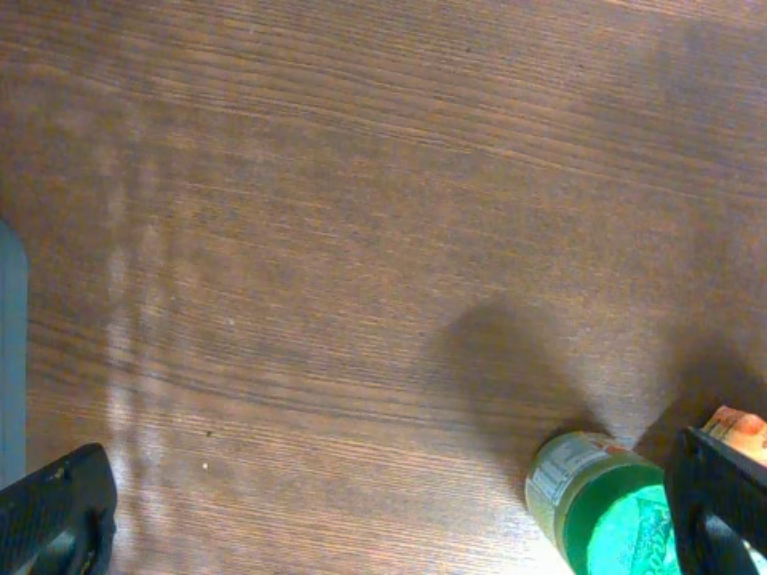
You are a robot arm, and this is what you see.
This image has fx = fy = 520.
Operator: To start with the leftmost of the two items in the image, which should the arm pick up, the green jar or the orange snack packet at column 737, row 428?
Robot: The green jar.
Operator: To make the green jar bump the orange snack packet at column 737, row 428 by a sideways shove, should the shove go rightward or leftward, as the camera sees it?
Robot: Rightward.
